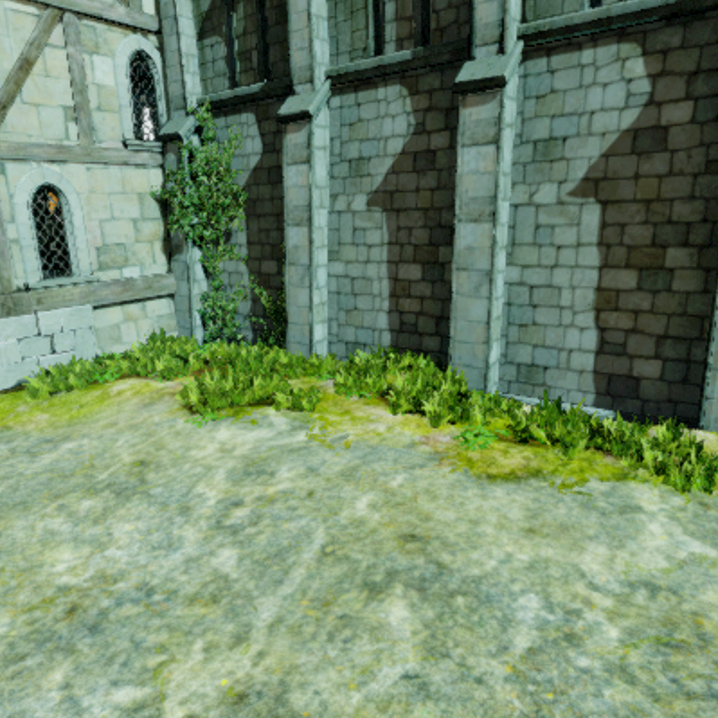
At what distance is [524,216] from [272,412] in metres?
5.01

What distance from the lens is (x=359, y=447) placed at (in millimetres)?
7243

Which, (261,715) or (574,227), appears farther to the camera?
(574,227)

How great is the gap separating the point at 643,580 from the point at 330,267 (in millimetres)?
8365

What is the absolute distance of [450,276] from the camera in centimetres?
1008

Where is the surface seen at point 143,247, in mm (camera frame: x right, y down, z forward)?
(-5000, -2568, 13215)

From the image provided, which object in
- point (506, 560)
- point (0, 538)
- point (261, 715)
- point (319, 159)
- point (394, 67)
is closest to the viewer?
point (261, 715)

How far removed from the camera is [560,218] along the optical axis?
8898mm

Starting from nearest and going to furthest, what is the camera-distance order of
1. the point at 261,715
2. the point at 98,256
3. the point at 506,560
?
the point at 261,715 → the point at 506,560 → the point at 98,256

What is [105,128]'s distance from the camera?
39.9 ft

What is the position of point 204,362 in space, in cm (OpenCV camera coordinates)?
(-301, 8, 1110)

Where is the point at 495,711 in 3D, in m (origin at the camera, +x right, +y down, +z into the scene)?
(0.80, 2.08, 3.38)

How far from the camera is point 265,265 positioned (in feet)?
41.3

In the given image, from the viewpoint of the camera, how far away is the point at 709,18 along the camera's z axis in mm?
7528

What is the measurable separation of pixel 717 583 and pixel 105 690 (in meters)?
4.61

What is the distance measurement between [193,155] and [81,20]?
3.21 metres

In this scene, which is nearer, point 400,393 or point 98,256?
point 400,393

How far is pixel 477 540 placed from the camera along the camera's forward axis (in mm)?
5119

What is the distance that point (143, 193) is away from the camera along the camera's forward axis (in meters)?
13.1

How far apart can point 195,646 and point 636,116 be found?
27.7 feet

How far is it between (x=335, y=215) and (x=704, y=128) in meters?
6.18

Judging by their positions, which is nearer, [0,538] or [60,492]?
[0,538]

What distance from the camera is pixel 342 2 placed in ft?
34.6
